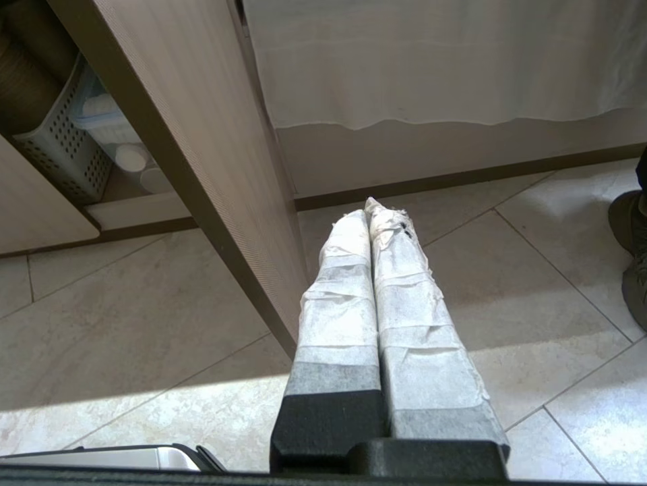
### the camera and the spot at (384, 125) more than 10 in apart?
yes

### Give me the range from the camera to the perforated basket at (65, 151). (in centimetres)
Close to 84.5 cm.

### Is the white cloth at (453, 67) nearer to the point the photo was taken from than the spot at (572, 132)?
yes

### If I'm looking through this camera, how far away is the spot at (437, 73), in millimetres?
Close to 649 mm.

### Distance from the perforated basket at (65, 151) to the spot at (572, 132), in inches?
Close to 37.9 in.

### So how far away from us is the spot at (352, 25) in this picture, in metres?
I'd estimate 0.584 m.

